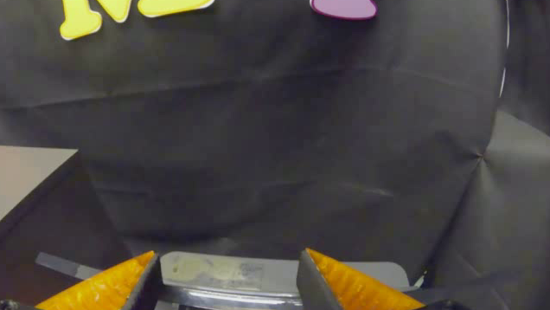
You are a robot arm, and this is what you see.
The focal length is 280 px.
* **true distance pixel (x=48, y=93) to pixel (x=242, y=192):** 46.1 cm
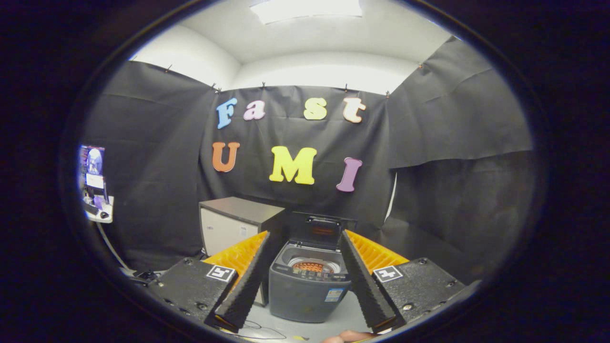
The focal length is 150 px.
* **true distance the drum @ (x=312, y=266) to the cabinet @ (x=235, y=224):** 49.4 cm
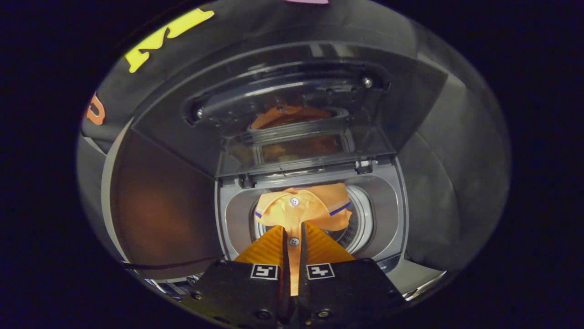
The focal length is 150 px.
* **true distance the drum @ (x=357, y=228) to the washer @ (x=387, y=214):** 6.4 cm
